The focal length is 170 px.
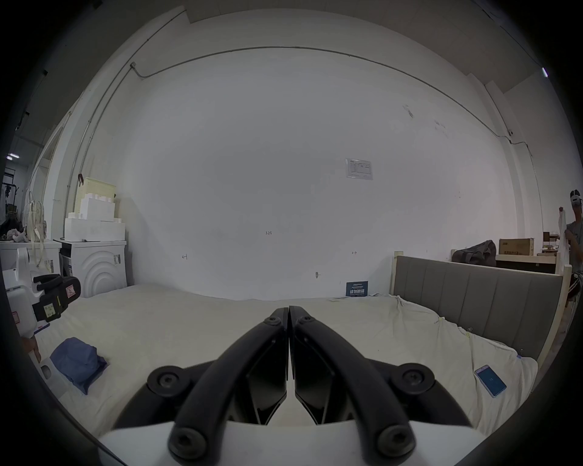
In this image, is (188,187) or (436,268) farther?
(188,187)

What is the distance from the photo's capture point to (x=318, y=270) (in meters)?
1.160

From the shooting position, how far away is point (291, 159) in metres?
1.178

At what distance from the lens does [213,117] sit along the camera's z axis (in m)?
1.158

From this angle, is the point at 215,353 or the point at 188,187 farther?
the point at 188,187

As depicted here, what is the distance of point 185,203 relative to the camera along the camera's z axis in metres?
1.136

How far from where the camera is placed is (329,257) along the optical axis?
116.7 centimetres

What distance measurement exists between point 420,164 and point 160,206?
230.7 cm

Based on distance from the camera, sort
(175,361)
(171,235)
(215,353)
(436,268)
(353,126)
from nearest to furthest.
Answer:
(175,361)
(215,353)
(436,268)
(171,235)
(353,126)

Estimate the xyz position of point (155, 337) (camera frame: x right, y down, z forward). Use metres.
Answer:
(-0.535, 0.410, 0.453)

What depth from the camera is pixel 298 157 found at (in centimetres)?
118.1

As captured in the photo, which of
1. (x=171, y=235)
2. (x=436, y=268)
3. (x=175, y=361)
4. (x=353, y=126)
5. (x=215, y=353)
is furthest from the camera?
(x=353, y=126)

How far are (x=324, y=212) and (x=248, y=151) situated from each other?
714 mm

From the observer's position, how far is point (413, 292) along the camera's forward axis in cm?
83.9

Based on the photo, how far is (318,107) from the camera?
1198 mm

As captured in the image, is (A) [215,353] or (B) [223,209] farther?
(B) [223,209]

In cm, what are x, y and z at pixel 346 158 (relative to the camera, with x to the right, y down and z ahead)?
(42.1, -57.3, 119.8)

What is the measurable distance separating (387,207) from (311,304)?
0.918 meters

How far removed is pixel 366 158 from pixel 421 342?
127.2 centimetres

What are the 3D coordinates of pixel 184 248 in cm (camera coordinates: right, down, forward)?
(-79.5, 11.3, 112.4)

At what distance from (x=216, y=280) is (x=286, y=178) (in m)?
0.877

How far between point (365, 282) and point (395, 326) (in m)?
0.562

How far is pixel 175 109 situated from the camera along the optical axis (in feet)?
3.754
